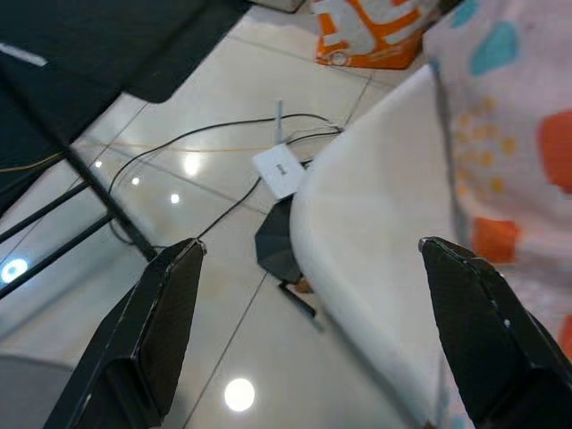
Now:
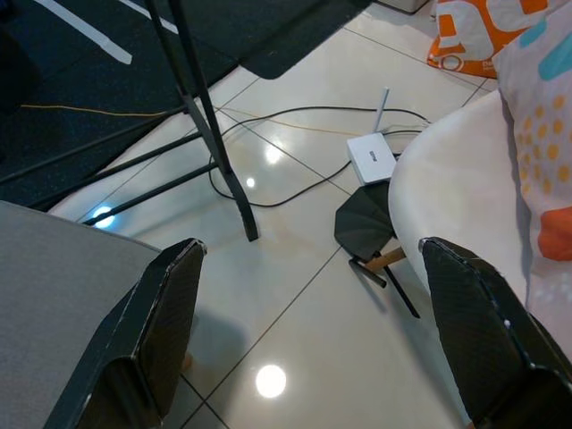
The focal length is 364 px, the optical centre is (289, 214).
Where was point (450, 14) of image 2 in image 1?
[327, 12]
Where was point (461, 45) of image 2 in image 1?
[344, 41]
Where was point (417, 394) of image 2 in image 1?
[370, 406]
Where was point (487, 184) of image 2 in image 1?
[387, 205]
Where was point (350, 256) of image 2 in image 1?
[278, 281]
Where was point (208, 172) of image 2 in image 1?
[108, 224]
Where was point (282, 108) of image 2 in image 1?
[178, 133]
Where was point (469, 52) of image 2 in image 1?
[353, 47]
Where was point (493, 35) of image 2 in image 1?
[371, 28]
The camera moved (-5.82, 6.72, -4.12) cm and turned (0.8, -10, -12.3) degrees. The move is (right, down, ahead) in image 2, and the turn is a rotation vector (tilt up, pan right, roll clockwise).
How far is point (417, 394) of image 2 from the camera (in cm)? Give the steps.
Same point in image 1: (370, 406)
Lens distortion: small
Without the rotation = (370, 406) rotated by (-0.8, 10, 12.3) degrees = (394, 442)
Disparity in y = 442 − 394 = 48 px
Pixels from centre = 442 − 214 = 228 px
Depth = (focal length × move down − pixels from centre × move ahead) ÷ disparity = (364 × 6.72 − 228 × (-4.12)) ÷ 48 = (2446.08 − (-939.36)) ÷ 48 = 3385.44 ÷ 48 = 70.5 cm
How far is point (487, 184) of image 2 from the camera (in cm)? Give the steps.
Same point in image 1: (387, 205)
Lens distortion: small
Without the rotation = (387, 205) rotated by (-0.8, 10, 12.3) degrees = (458, 239)
Disparity in y = 239 − 184 = 55 px
Pixels from centre = 239 − 214 = 25 px
Depth = (focal length × move down − pixels from centre × move ahead) ÷ disparity = (364 × 6.72 − 25 × (-4.12)) ÷ 55 = (2446.08 − (-103)) ÷ 55 = 2549.08 ÷ 55 = 46.3 cm
